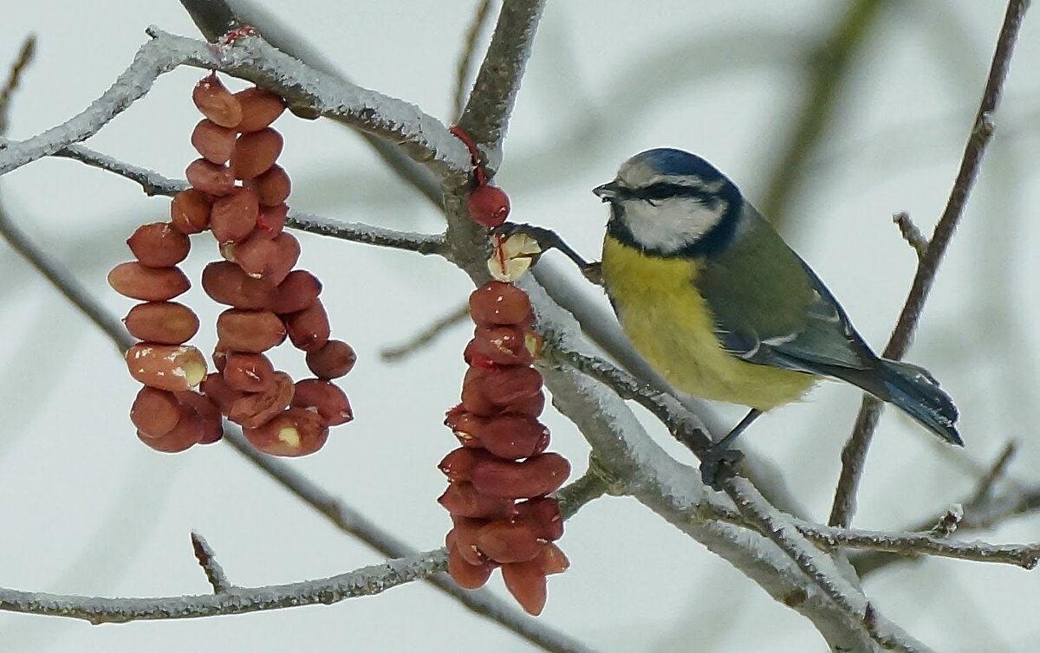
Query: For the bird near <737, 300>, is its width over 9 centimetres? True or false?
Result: false
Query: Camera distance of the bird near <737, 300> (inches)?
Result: 16.9 inches
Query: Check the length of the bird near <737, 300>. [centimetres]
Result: 11.0 centimetres
